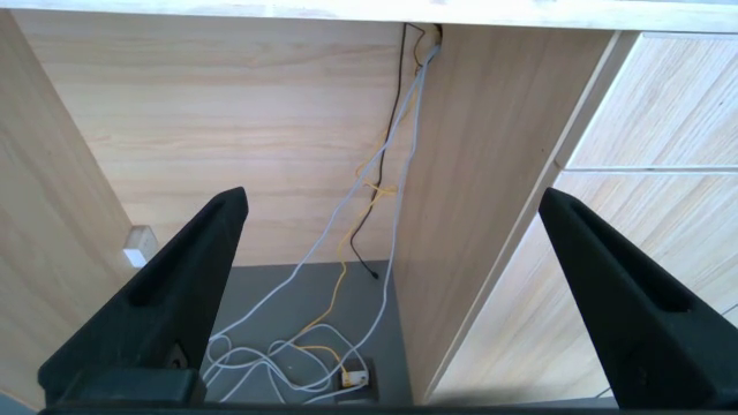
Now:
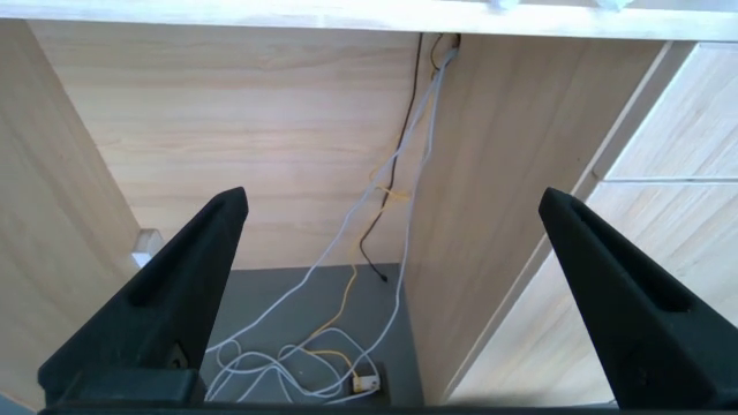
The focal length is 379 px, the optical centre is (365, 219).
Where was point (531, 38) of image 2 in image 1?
[501, 33]
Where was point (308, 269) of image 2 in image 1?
[296, 266]
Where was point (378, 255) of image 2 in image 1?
[368, 252]
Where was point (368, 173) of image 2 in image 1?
[356, 170]
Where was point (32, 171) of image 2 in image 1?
[21, 165]
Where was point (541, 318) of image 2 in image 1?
[516, 309]
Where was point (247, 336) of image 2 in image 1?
[236, 331]
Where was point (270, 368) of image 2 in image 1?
[259, 363]
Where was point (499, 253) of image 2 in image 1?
[475, 244]
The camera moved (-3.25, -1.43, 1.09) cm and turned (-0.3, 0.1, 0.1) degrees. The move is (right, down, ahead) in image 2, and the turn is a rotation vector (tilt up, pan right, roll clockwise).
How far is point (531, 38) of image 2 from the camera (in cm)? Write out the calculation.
Same point in image 1: (501, 33)
Lens distortion: small
Without the rotation = (501, 33) rotated by (0.3, -0.1, -0.1) degrees = (500, 30)
Parallax in x = 500 - 531 = -31 px
Pixels from centre = 500 - 365 = 135 px
Depth = (focal length × move right - pixels from centre × move ahead) / parallax = (379 × (-3.25) - 135 × 1.09) / (-31) = (-1231.75 - 147.15) / (-31) = -1378.9 / (-31) = 44.5 cm
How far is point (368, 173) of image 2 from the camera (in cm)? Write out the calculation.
Same point in image 1: (356, 170)
Lens distortion: small
Without the rotation = (356, 170) rotated by (0.3, -0.1, -0.1) degrees = (355, 168)
Parallax in x = 355 - 368 = -13 px
Pixels from centre = 355 - 365 = -10 px
Depth = (focal length × move right - pixels from centre × move ahead) / parallax = (379 × (-3.25) - (-10) × 1.09) / (-13) = (-1231.75 - (-10.9)) / (-13) = -1220.85 / (-13) = 93.9 cm
